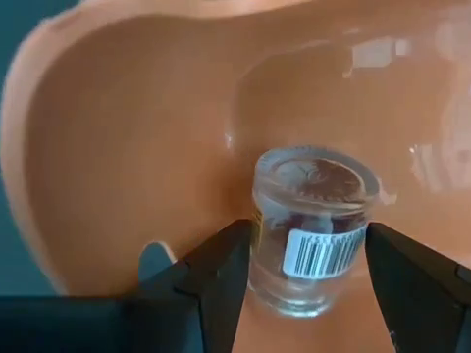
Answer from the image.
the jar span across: 34 mm.
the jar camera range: 91 mm.
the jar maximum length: 59 mm.
